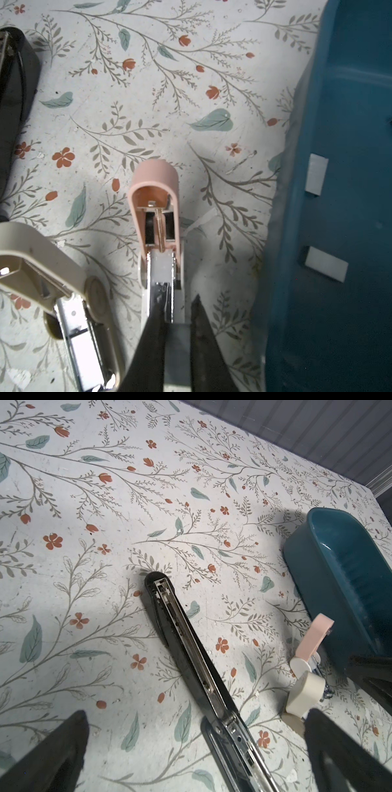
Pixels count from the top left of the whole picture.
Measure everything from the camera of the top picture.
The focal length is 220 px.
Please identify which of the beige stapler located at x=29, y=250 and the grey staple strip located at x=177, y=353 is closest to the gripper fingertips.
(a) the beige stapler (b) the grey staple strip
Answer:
(b) the grey staple strip
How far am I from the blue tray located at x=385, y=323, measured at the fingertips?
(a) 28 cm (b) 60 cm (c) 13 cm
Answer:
(c) 13 cm
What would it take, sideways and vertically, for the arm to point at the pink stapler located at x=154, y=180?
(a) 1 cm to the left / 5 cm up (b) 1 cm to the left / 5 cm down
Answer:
(a) 1 cm to the left / 5 cm up
